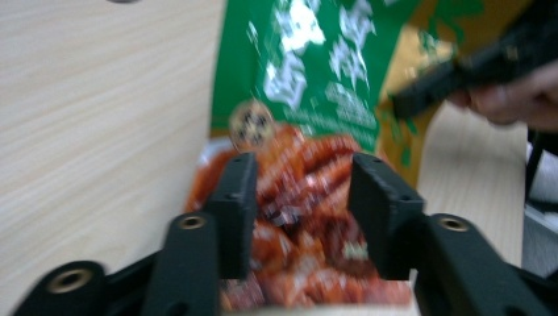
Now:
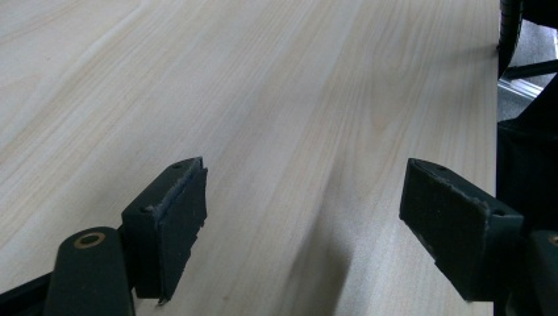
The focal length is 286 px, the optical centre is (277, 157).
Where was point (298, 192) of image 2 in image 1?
out of view
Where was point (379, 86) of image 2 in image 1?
hidden
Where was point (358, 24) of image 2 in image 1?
hidden
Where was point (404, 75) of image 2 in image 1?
hidden
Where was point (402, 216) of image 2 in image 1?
on the gripper
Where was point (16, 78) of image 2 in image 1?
[163, 201]
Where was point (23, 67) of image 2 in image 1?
[168, 194]
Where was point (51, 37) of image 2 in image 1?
[188, 171]
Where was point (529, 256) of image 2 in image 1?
on the gripper
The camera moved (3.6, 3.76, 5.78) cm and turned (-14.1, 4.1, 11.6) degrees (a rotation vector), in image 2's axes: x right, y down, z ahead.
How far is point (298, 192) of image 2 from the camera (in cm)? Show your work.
In image 1: out of view, so can't triangulate
Depth by eye ≈ 13.1 cm
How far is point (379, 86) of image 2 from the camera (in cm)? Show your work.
In image 1: hidden, so can't triangulate
Depth by eye ≈ 17.1 cm
